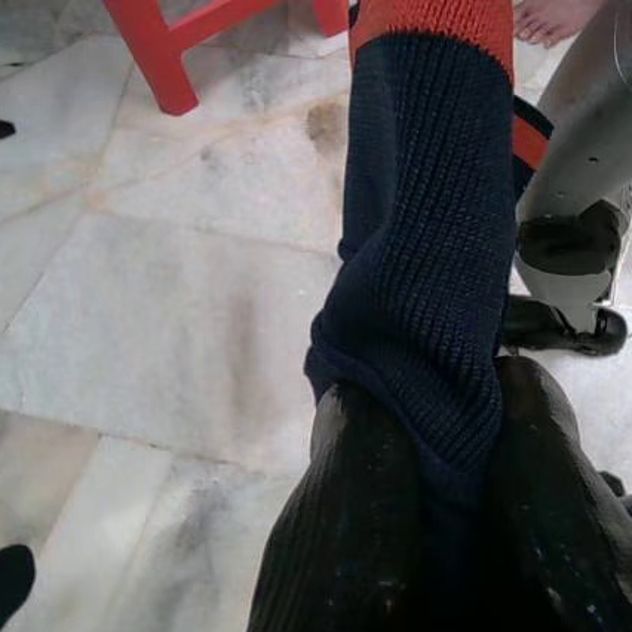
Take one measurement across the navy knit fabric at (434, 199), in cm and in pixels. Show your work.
Physical size: about 4.6 cm
Edges: (399, 415), (460, 44)
Apparent size = sqrt((460 - 399)^2 + (415 - 44)^2) = 376 px
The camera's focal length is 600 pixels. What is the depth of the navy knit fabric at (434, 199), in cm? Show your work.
Depth = focal length * physical size / apparent size = 600 * 4.6 / 376 = 7.3 cm
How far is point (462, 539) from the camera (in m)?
0.07
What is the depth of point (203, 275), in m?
0.86
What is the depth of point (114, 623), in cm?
76.0
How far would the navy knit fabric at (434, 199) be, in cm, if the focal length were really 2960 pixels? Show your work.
Depth = focal length * physical size / apparent size = 2960 * 4.6 / 376 = 36.2 cm
